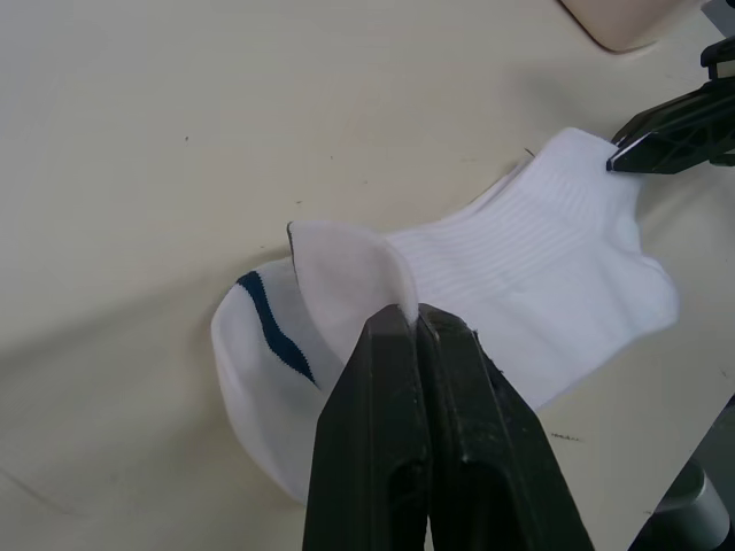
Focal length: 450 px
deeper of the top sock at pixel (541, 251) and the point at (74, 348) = The top sock at pixel (541, 251)
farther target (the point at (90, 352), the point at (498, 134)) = The point at (498, 134)
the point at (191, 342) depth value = 5.1 inches
